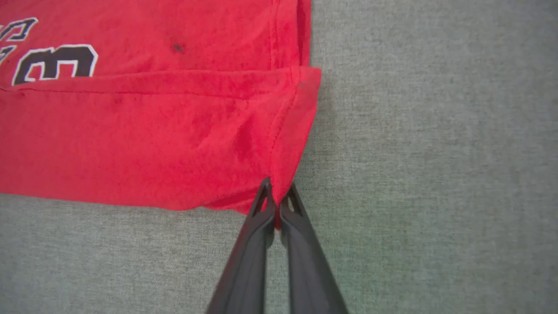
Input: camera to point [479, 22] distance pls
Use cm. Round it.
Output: 13
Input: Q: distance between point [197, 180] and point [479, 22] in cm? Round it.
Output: 20
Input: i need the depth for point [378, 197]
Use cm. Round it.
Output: 12
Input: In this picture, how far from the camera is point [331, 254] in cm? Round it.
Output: 12
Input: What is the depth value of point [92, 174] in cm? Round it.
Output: 13
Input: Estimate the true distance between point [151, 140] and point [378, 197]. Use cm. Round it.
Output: 13
